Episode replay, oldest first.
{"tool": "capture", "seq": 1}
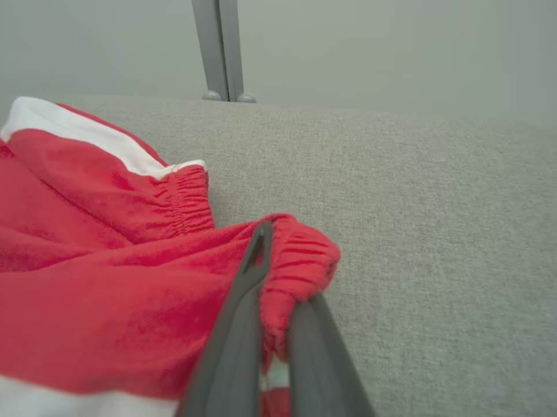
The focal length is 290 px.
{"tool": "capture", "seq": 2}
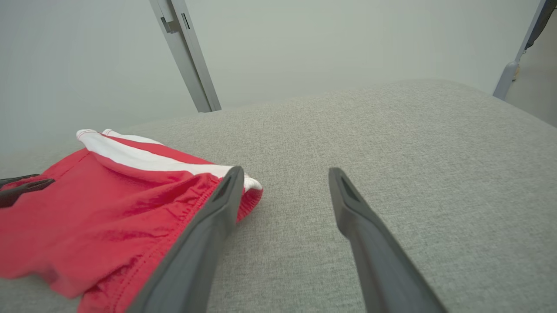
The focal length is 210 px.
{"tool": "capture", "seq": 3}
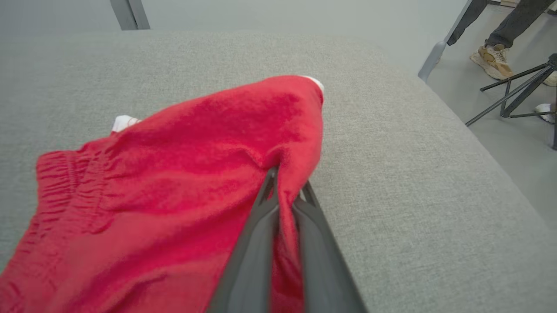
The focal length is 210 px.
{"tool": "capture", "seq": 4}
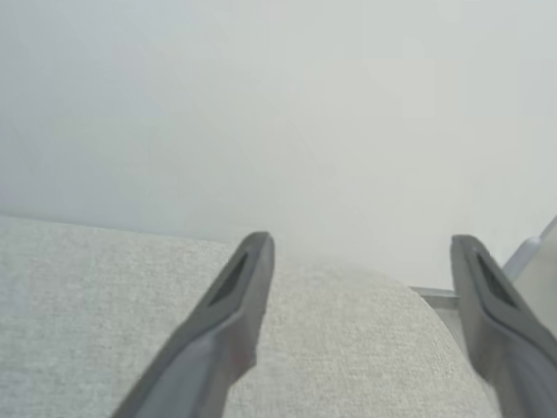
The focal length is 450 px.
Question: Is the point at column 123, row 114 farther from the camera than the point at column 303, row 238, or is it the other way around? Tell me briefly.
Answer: The point at column 303, row 238 is farther.

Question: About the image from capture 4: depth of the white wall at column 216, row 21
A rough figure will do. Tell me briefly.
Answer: Depth: 475 millimetres.

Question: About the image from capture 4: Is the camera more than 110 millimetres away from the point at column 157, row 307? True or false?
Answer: True

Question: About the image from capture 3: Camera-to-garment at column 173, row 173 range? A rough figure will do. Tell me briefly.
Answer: Maybe 131 millimetres.

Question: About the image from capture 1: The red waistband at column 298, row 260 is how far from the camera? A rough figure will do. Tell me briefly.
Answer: Roughly 82 millimetres from the viewpoint.

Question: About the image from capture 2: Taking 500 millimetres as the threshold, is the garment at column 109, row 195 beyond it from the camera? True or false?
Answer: False

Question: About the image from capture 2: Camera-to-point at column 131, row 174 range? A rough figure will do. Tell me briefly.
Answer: Around 208 millimetres.

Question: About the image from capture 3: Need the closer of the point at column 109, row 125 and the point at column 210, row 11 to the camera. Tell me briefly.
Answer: That would be the point at column 109, row 125.

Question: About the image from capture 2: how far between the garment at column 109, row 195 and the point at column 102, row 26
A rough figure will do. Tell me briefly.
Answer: Around 544 millimetres, point to point.

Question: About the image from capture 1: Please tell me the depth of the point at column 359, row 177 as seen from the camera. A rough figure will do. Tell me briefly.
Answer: Roughly 195 millimetres.

